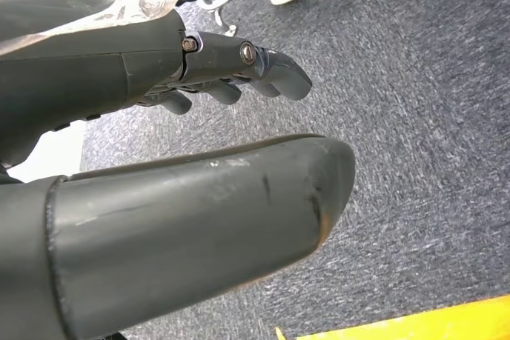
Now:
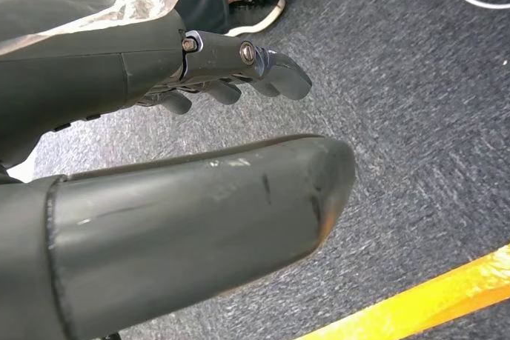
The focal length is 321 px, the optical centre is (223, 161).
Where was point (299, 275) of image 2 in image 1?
[348, 264]
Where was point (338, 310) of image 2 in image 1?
[389, 308]
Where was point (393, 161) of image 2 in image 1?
[479, 152]
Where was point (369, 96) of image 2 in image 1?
[458, 73]
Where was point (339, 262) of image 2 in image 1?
[397, 258]
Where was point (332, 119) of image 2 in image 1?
[407, 97]
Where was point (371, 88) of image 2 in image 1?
[462, 63]
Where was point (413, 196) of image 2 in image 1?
[501, 196]
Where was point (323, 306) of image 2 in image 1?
[372, 301]
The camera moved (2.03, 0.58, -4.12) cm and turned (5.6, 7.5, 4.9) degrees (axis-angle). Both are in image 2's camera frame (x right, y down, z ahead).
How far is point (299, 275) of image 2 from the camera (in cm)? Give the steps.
Same point in image 1: (348, 264)
Lens distortion: small
Corrected for the turn = (348, 264) rotated by (-5.6, -7.5, -4.9) degrees = (315, 285)
Shift in x = 315 - 299 = 16 px
Pixels from centre = 315 - 223 = 92 px
Depth = (focal length * move right - pixels from centre * move ahead) / shift = (321 * 2.03 - 92 * (-4.12)) / 16 = (651.63 - (-379.04)) / 16 = 1030.67 / 16 = 64.4 cm
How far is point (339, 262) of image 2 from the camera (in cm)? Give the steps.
Same point in image 1: (397, 258)
Lens distortion: small
Corrected for the turn = (397, 258) rotated by (-5.6, -7.5, -4.9) degrees = (359, 273)
Shift in x = 359 - 339 = 20 px
Pixels from centre = 359 - 223 = 136 px
Depth = (focal length * move right - pixels from centre * move ahead) / shift = (321 * 2.03 - 136 * (-4.12)) / 20 = (651.63 - (-560.32)) / 20 = 1211.95 / 20 = 60.6 cm
